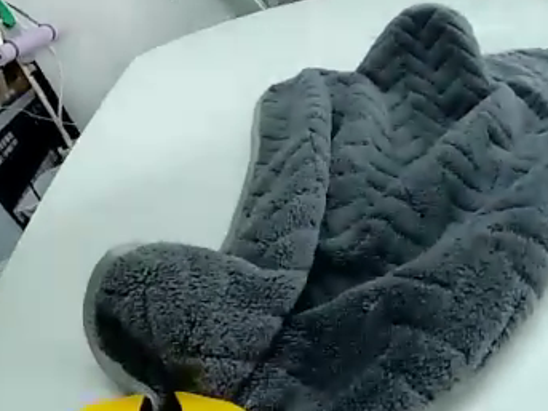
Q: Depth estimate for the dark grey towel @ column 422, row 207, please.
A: 15.3 centimeters
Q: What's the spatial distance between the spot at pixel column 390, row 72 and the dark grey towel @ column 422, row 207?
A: 13.7 centimeters
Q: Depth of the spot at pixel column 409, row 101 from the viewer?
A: 23.3 centimeters
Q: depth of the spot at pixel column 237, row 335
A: 11.0 centimeters
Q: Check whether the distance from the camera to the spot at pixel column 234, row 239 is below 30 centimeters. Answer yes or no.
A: yes
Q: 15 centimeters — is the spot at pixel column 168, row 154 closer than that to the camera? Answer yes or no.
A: no
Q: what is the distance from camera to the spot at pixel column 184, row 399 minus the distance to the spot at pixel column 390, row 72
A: -15.3 centimeters
